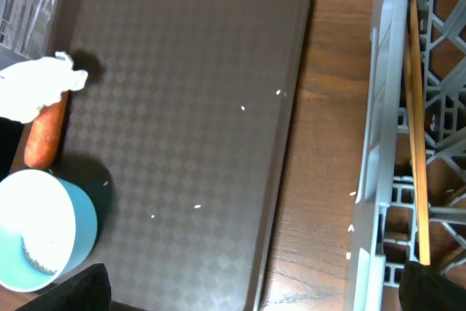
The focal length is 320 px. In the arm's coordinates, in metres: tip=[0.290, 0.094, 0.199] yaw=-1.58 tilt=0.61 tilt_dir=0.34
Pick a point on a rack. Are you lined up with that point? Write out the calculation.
Rack: pixel (384, 146)
Going straight down, the gripper lands at: (310, 240)
Offset right in the picture ≈ 0.054 m
Offset up in the picture ≈ 0.065 m
Picture right, in the arm's axes = (cos(yaw), sin(yaw)) = (cos(-1.58), sin(-1.58)) = (-0.009, -1.000)
Picture up, in the arm's axes = (-sin(yaw), cos(yaw)) = (1.000, -0.009)
Move = offset right · picture right + offset up · picture up = 0.054 · (-0.009, -1.000) + 0.065 · (1.000, -0.009) = (0.065, -0.055) m
New position = tip + move = (0.290, 0.094) + (0.065, -0.055) = (0.355, 0.039) m
Distance to move = √(0.065² + (-0.055)²) = 0.085 m
Lined up (within 0.02 m)? 0.085 ≥ 0.02, so no
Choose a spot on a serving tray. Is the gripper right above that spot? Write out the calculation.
Serving tray: pixel (192, 116)
Going straight down, the gripper lands at: (310, 240)
Offset right in the picture ≈ -0.120 m
Offset up in the picture ≈ 0.127 m
Picture right, in the arm's axes = (cos(yaw), sin(yaw)) = (cos(-1.58), sin(-1.58)) = (-0.009, -1.000)
Picture up, in the arm's axes = (-sin(yaw), cos(yaw)) = (1.000, -0.009)
Move = offset right · picture right + offset up · picture up = -0.120 · (-0.009, -1.000) + 0.127 · (1.000, -0.009) = (0.128, 0.119) m
New position = tip + move = (0.290, 0.094) + (0.128, 0.119) = (0.418, 0.213) m
Distance to move = √(0.128² + 0.119²) = 0.175 m
Lined up (within 0.02 m)? 0.175 ≥ 0.02, so no
